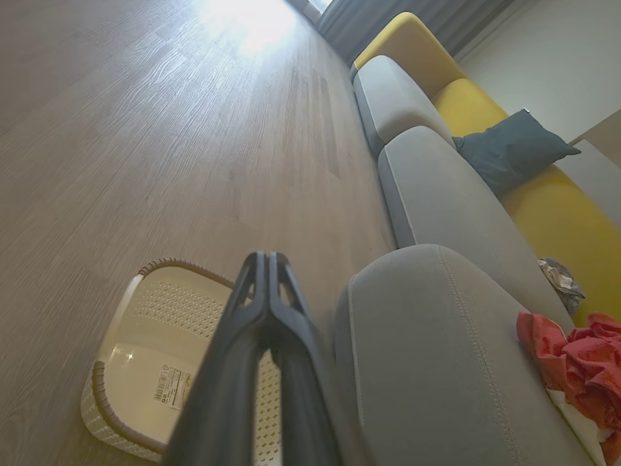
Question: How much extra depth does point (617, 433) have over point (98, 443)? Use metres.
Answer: Roughly 0.143 metres.

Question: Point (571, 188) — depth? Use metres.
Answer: Roughly 1.535 metres.

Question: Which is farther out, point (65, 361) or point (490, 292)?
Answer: Point (490, 292).

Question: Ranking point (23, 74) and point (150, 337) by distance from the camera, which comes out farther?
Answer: Point (23, 74).

